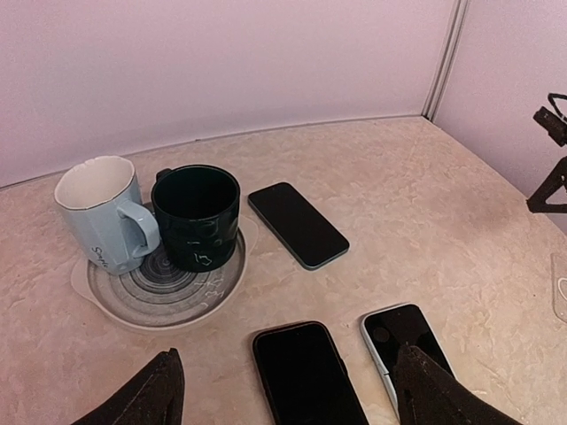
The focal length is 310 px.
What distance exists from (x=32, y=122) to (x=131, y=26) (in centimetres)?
23.5

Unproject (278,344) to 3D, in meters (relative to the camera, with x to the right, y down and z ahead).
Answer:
(-0.005, 0.125, 0.279)

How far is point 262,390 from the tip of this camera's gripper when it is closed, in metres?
0.193

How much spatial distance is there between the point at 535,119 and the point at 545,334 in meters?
0.288

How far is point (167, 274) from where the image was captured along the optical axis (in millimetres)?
322

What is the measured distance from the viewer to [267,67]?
0.547m

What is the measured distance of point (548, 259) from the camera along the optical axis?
41.0 centimetres

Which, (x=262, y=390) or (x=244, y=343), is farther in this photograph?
(x=244, y=343)

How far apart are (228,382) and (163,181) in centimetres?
20.9

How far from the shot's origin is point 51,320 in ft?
0.864

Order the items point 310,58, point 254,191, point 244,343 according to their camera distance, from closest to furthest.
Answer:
point 244,343 → point 254,191 → point 310,58

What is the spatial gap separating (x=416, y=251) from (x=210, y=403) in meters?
0.316

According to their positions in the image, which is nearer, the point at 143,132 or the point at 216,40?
the point at 216,40

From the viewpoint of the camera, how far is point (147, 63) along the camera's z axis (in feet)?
1.448

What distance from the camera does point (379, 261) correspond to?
0.382 metres

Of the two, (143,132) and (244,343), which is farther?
(143,132)

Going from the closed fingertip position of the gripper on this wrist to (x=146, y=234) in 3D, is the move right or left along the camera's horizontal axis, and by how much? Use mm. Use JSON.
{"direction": "left", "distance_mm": 118}

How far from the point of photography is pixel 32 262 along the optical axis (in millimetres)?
312

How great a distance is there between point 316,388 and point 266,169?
34.5 cm

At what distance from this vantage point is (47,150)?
44.2 centimetres

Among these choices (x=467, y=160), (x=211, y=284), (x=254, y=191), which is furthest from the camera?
(x=467, y=160)

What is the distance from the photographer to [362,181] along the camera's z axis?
0.506m

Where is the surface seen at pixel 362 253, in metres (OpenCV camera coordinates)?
(0.100, 0.052, 0.388)

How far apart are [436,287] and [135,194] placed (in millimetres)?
359

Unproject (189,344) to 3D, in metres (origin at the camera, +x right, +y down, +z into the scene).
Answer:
(-0.092, 0.128, 0.276)

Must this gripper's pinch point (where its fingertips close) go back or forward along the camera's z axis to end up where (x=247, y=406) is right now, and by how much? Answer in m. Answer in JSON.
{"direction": "forward", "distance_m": 0.144}

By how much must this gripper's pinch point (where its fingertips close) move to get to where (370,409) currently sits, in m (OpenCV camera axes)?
(0.079, 0.131, 0.149)
